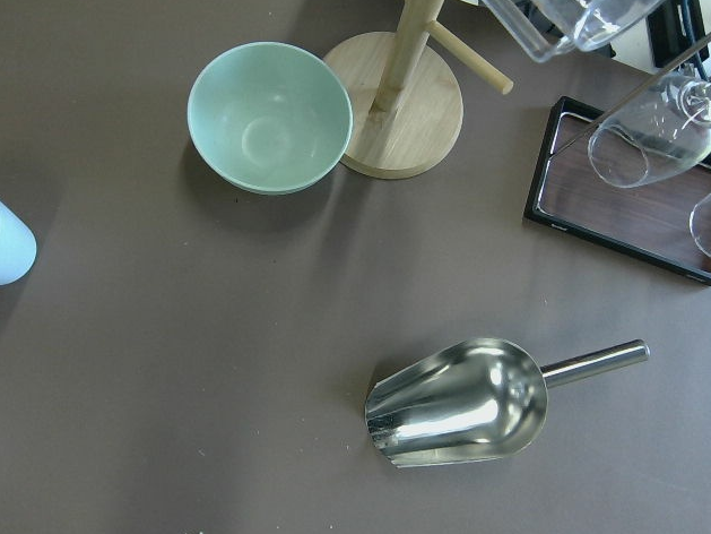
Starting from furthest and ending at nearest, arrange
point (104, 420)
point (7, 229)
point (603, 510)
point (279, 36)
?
1. point (279, 36)
2. point (603, 510)
3. point (104, 420)
4. point (7, 229)

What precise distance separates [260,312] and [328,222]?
0.102 metres

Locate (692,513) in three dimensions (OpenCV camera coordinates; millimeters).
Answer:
(305, 223, 468)

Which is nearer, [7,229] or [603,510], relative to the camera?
[7,229]

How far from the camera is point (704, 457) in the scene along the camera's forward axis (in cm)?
48.1

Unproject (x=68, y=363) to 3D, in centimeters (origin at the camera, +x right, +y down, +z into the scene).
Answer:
(-23.1, 7.8, 42.3)

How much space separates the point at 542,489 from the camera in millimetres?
454

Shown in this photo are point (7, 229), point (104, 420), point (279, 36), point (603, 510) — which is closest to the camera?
point (7, 229)

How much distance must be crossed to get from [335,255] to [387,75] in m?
0.161

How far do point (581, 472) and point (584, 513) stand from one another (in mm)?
34

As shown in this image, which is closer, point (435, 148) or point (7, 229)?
point (7, 229)

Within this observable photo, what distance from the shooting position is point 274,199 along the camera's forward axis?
475 mm

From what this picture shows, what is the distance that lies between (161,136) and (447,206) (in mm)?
271

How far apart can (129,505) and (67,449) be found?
65mm

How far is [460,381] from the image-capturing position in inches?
17.23

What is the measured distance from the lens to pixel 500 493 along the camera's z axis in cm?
44.9

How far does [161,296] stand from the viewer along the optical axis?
1.454ft

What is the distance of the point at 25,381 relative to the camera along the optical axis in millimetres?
415

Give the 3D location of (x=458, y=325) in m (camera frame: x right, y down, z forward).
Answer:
(0.094, 0.053, 0.475)

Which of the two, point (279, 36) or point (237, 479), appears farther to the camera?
point (279, 36)

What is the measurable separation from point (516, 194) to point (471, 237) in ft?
0.216

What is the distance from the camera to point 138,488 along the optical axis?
0.411 meters

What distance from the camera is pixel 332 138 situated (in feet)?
1.485
